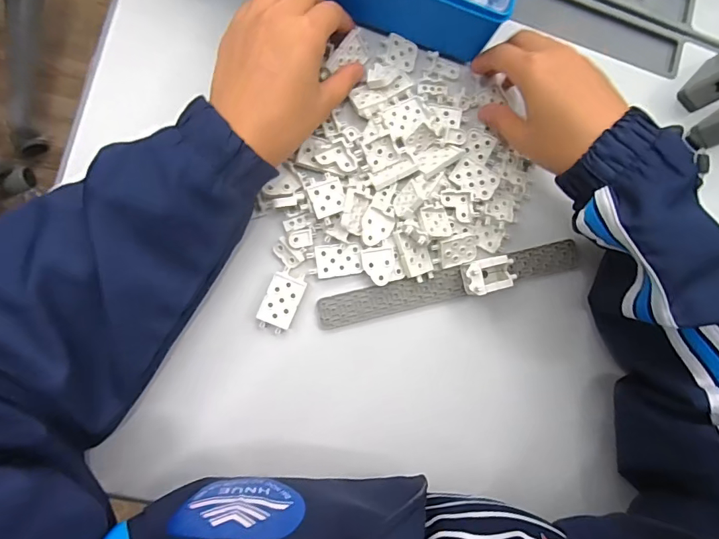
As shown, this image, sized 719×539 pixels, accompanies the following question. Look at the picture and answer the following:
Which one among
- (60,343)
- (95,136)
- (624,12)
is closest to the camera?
(60,343)

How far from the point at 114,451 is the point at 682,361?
1.358ft

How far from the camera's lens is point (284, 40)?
0.908 ft

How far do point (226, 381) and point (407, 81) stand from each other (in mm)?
280

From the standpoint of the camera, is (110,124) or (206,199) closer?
(206,199)

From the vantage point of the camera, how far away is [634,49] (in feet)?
1.333

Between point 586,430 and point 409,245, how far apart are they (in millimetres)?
222

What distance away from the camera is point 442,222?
350mm

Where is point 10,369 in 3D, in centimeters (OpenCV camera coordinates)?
(-18.9, 5.5, 26.0)

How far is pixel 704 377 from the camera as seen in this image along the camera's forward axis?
0.287 m

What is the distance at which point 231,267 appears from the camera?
0.354 meters

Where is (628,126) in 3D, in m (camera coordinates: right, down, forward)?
(0.162, -0.086, 0.254)

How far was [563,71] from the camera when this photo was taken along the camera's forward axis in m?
0.279

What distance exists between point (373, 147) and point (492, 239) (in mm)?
124

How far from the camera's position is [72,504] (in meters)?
0.233

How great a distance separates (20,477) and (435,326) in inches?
10.64

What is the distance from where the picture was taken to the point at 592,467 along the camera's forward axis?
1.192 ft

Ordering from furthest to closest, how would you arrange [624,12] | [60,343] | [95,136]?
[624,12] → [95,136] → [60,343]

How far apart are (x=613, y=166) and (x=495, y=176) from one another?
111mm

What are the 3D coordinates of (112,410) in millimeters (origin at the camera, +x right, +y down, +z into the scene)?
(-156, 90, 299)

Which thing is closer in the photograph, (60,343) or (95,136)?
(60,343)

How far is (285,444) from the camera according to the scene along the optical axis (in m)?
0.358

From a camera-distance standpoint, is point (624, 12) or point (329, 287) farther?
point (624, 12)
